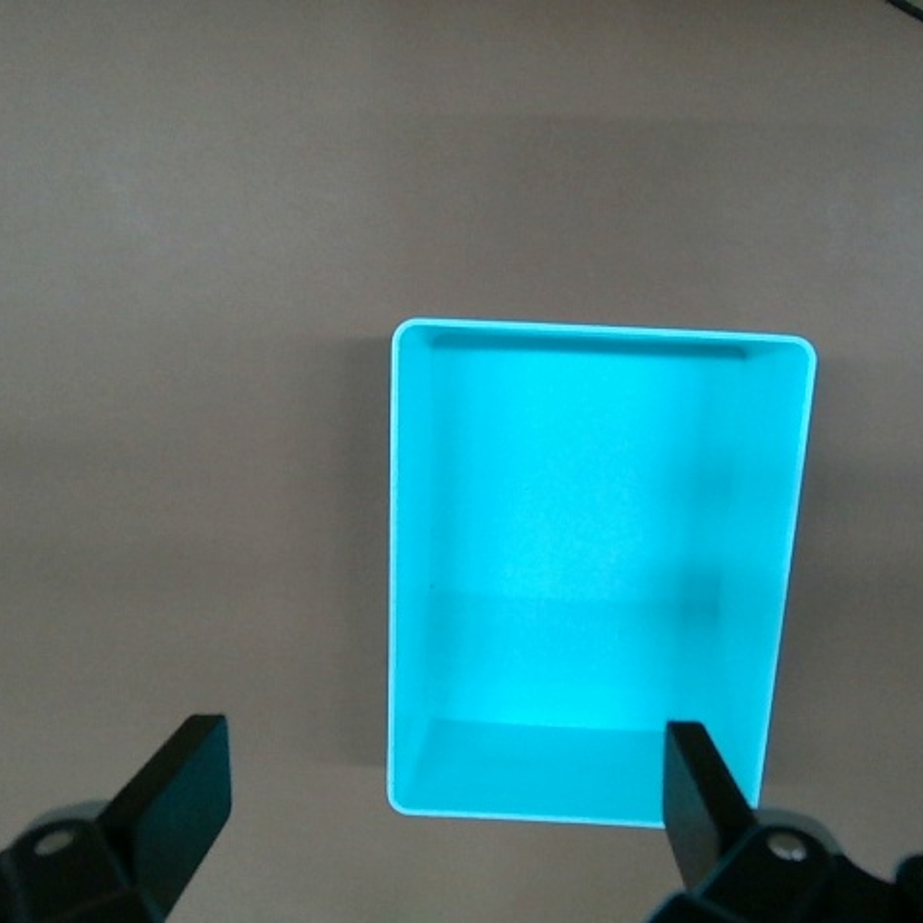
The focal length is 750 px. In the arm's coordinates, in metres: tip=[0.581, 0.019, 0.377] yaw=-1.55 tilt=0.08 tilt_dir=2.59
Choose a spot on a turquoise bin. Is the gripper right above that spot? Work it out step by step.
Turquoise bin: at (598, 479)
Where the gripper would land: (504, 454)
Offset right in the picture ~ 0.068 m
Offset up in the picture ~ -0.018 m
Picture right, in the arm's axes = (cos(yaw), sin(yaw)) = (cos(-1.55), sin(-1.55)) = (0.021, -1.000)
Picture up, in the arm's axes = (-sin(yaw), cos(yaw)) = (1.000, 0.021)
Move = offset right * picture right + offset up * picture up = 0.068 * (0.021, -1.000) + (-0.018) * (1.000, 0.021) = (-0.017, -0.068) m
Target = tip + move = (0.581, 0.019) + (-0.017, -0.068) = (0.564, -0.049) m
Length of the move = sqrt((-0.017)**2 + (-0.068)**2) = 0.070 m
Lined up (within 0.02 m)? 0.070 >= 0.02, so no
